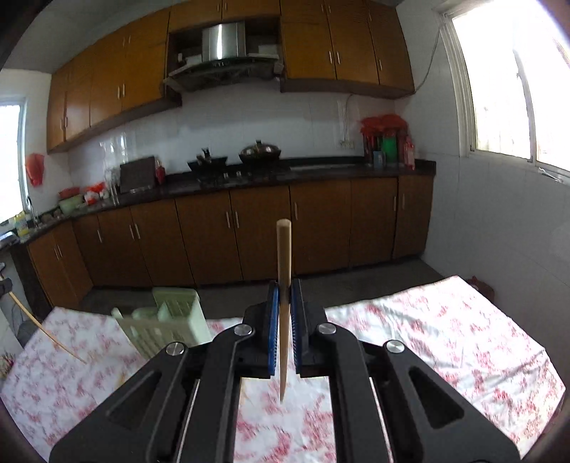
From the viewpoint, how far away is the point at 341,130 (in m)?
1.75

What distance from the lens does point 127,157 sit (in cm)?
162.1

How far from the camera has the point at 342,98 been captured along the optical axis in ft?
5.44

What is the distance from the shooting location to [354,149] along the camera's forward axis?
1816mm

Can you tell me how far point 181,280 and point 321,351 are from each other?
64.64 inches

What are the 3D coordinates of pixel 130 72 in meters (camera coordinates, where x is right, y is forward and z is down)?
(-1.207, 1.050, -1.244)

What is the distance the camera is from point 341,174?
134.4 centimetres

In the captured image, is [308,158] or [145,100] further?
[308,158]

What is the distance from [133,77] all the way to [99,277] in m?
1.70

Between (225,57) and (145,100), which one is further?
(145,100)

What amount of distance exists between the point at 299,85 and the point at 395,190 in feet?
3.53

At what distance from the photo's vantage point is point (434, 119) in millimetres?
1229

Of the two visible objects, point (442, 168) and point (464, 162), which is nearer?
point (464, 162)

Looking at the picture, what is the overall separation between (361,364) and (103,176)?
8.300 ft

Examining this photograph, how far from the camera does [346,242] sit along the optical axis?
150.4cm

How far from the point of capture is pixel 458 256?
3.978ft

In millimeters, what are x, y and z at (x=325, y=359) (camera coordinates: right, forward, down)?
(14, 67, 45)
